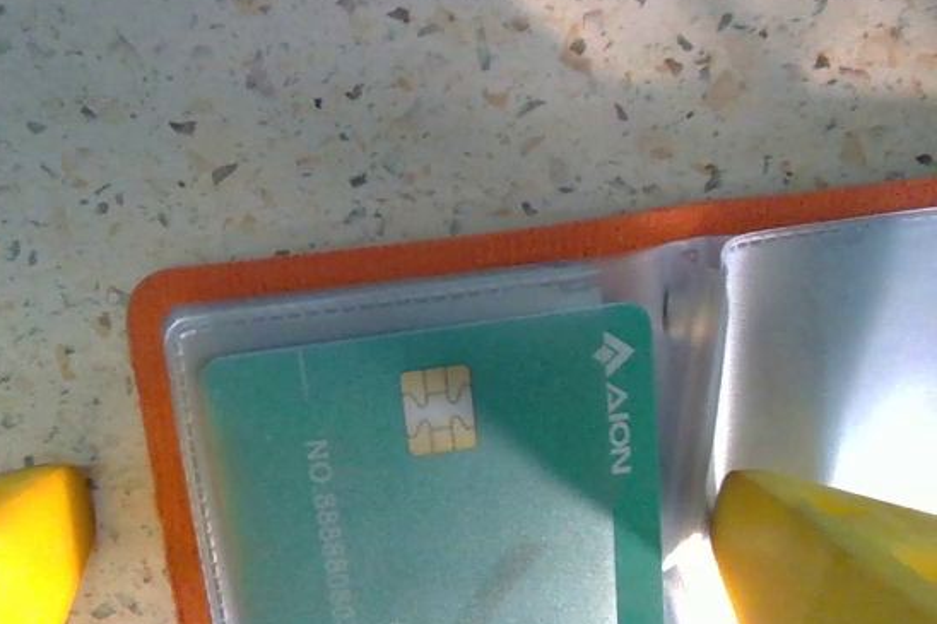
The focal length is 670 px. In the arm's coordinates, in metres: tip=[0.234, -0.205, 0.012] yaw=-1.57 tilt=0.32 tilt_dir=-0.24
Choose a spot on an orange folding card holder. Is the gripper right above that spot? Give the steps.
Orange folding card holder: at (168, 291)
Where the gripper would land: (398, 505)
Error right in the picture ~ -0.031 m
Error up in the picture ~ 0.031 m
Picture right, in the arm's axes = (cos(yaw), sin(yaw)) = (cos(-1.57), sin(-1.57)) = (0.001, -1.000)
Picture up, in the arm's axes = (-sin(yaw), cos(yaw)) = (1.000, 0.001)
Move = error right * picture right + error up * picture up = -0.031 * (0.001, -1.000) + 0.031 * (1.000, 0.001) = (0.031, 0.031) m
New position = tip + move = (0.234, -0.205) + (0.031, 0.031) = (0.265, -0.174) m
Distance to move = sqrt(0.031**2 + 0.031**2) = 0.044 m
Lined up (within 0.02 m)? 0.044 >= 0.02, so no
